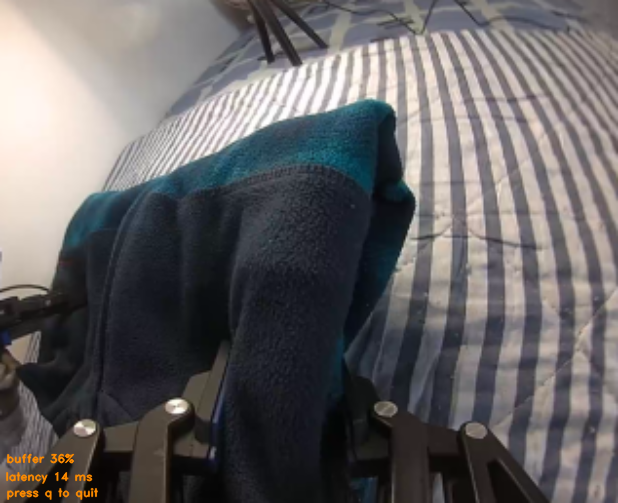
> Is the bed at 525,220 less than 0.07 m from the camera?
No
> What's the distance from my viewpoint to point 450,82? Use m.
0.267 m
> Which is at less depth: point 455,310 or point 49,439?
Point 455,310
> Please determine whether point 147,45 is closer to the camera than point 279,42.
No
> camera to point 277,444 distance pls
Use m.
0.067 m
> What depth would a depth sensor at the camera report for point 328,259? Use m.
0.083 m
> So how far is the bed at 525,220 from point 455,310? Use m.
0.082 m
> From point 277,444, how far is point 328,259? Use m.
0.050 m
